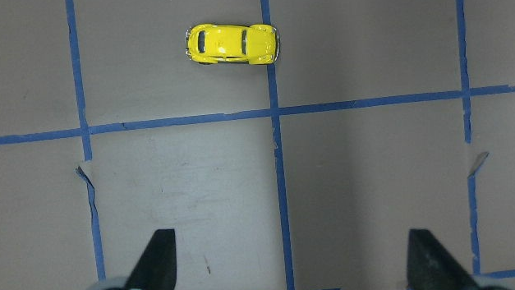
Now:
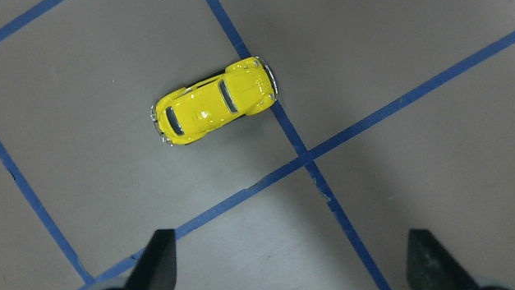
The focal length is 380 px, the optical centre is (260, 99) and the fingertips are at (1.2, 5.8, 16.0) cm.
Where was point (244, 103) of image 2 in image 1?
[252, 51]
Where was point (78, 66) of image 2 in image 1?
out of view
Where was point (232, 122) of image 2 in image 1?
[237, 63]
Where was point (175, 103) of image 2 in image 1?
[208, 30]
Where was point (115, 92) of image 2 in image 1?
[169, 7]
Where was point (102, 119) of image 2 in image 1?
[151, 20]
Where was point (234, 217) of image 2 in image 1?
[207, 129]
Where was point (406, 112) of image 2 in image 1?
[355, 112]
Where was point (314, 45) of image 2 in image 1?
[315, 41]
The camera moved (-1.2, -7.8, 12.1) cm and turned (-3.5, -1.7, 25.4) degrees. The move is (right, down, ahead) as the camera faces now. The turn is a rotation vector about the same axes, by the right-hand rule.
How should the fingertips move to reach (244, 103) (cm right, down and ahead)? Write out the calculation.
In image 1: (252, 51)
Lens distortion: small
Corrected for the turn = (252, 51) rotated by (3.5, 1.7, -25.4) degrees = (238, 34)
Disparity in y = 34 − 103 = -69 px
Pixels from centre = 34 − 99 = -65 px
Depth = (focal length × move down − pixels from centre × move ahead) ÷ disparity = (380 × (-7.8) − (-65) × 12.1) ÷ (-69) = (-2964 − (-786.5)) ÷ (-69) = -2177.5 ÷ (-69) = 31.6 cm
Right of the camera = (x − centre x) × depth ÷ focal length = (244 − 260) × 31.6 ÷ 380 = -1.3 cm
Down from the camera = (y − centre y) × depth ÷ focal length = (103 − 99) × 31.6 ÷ 380 = 0.3 cm
From the fingertips = (right, down, depth) − fingertips = (-1.3, 0.3, 31.6) − (1.2, 5.8, 16.0) = (-2.5, -5.5, 15.6) cm
Is that point where the fingertips would close? no
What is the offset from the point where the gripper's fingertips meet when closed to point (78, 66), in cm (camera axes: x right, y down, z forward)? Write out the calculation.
In image 1: out of view, so can't triangulate
Depth by eye ≈ 33.7 cm
Right of the camera = (x − centre x) × depth ÷ focal length = (78 − 260) × 33.7 ÷ 380 = -16.1 cm
Down from the camera = (y − centre y) × depth ÷ focal length = (66 − 99) × 33.7 ÷ 380 = -2.9 cm
From the fingertips = (right, down, depth) − fingertips = (-16.1, -2.9, 33.7) − (1.2, 5.8, 16.0) = (-17.3, -8.7, 17.7) cm
Is that point where the fingertips would close? no
